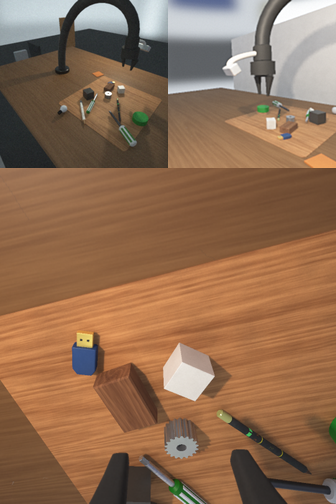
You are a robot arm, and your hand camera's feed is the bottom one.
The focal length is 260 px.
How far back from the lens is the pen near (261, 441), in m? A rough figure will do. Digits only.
0.26
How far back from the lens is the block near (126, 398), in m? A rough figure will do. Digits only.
0.21
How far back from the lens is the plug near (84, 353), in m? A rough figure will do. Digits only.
0.20
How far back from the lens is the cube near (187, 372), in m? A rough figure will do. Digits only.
0.19
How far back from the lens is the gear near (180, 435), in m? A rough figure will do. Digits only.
0.23
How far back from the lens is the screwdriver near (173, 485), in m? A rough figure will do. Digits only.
0.28
